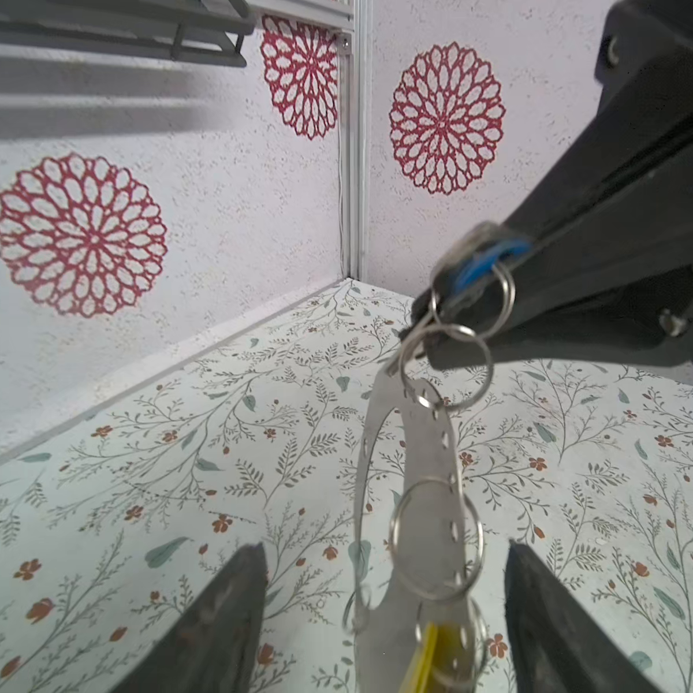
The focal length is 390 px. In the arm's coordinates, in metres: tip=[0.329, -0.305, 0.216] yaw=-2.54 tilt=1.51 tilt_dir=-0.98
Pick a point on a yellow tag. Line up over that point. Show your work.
Yellow tag: pixel (422, 654)
Where the gripper would land: below the image
Offset right in the image ≈ 0.011 m
Offset up in the image ≈ -0.012 m (as if seen from straight overhead; perspective puts the point's pixel above the landing spot)
Image right, in the arm's axes = (cos(yaw), sin(yaw)) = (cos(-2.54), sin(-2.54)) = (-0.824, -0.566)
Image up, in the arm's axes = (-sin(yaw), cos(yaw)) = (0.566, -0.824)
Move = offset right × image right + offset up × image up = 0.011 × (-0.824, -0.566) + (-0.012) × (0.566, -0.824) = (-0.016, 0.004) m
Goal = tip + move = (0.329, -0.305) + (-0.016, 0.004) = (0.313, -0.301) m
Distance to move = √((-0.016)² + 0.004²) = 0.016 m
Lined up before moving (within 0.02 m)? 0.016 < 0.02, so yes
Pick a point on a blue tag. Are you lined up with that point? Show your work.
Blue tag: pixel (485, 264)
Where the gripper would land: below the image
Offset right in the image ≈ 0.023 m
Offset up in the image ≈ 0.029 m
Image right, in the arm's axes = (cos(yaw), sin(yaw)) = (cos(-2.54), sin(-2.54)) = (-0.824, -0.566)
Image up, in the arm's axes = (-sin(yaw), cos(yaw)) = (0.566, -0.824)
Move = offset right × image right + offset up × image up = 0.023 × (-0.824, -0.566) + 0.029 × (0.566, -0.824) = (-0.003, -0.037) m
Goal = tip + move = (0.329, -0.305) + (-0.003, -0.037) = (0.326, -0.342) m
Distance to move = √((-0.003)² + (-0.037)²) = 0.037 m
Lined up (within 0.02 m)? 0.037 ≥ 0.02, so no
